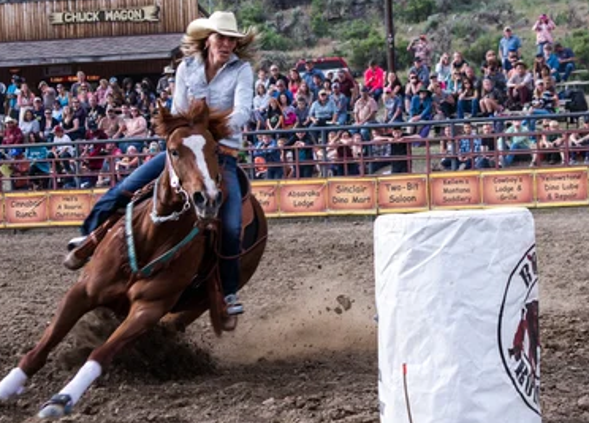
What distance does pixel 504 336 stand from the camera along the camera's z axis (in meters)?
5.12

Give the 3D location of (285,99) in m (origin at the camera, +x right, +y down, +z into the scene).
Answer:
(-0.16, -2.05, 21.18)

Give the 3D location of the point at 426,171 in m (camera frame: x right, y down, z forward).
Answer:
(2.05, -0.61, 18.01)

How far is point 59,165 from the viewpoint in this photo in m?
20.6

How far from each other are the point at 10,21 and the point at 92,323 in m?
29.9

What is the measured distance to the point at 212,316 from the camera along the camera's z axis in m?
7.67

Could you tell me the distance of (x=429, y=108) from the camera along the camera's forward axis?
19.9 meters

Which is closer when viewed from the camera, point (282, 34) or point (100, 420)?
point (100, 420)

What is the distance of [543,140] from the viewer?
18420mm

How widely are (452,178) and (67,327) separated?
38.1 feet

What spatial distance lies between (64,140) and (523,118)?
8.17 meters

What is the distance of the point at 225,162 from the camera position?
7.64m

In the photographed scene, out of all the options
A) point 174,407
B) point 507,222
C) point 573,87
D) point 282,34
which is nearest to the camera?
point 507,222

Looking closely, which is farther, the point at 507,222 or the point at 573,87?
the point at 573,87

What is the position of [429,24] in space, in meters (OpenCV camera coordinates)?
(4.91, -6.78, 42.18)

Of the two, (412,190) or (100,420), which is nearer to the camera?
(100,420)

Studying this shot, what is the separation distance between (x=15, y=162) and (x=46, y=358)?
1331 cm

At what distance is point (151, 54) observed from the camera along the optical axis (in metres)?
32.3

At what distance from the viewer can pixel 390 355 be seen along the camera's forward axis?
5.21 meters

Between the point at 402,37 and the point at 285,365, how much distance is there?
115 feet

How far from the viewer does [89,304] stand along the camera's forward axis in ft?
23.1

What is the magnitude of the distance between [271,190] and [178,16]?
16774 mm

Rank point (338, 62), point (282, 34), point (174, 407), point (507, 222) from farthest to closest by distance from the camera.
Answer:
point (282, 34) → point (338, 62) → point (174, 407) → point (507, 222)
